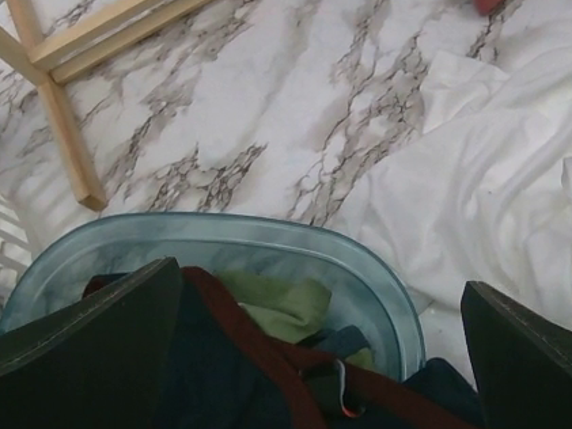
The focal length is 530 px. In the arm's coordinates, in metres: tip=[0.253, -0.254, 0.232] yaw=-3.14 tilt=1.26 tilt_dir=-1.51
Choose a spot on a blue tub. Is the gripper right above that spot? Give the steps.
Blue tub: at (345, 254)
Where the gripper would land: (372, 367)
Offset right in the picture ≈ -0.010 m
Offset up in the picture ≈ 0.058 m
Picture right, in the arm's axes = (cos(yaw), sin(yaw)) = (cos(-3.14), sin(-3.14)) = (-1.000, -0.002)
Picture up, in the arm's axes = (-sin(yaw), cos(yaw)) = (0.002, -1.000)
Move = offset right × picture right + offset up × picture up = -0.010 × (-1.000, -0.002) + 0.058 × (0.002, -1.000) = (0.010, -0.058) m
New position = tip + move = (0.253, -0.254) + (0.010, -0.058) = (0.263, -0.312) m
Length of the move = √(0.010² + (-0.058)²) = 0.059 m
Lined up (within 0.02 m)? 0.059 ≥ 0.02, so no
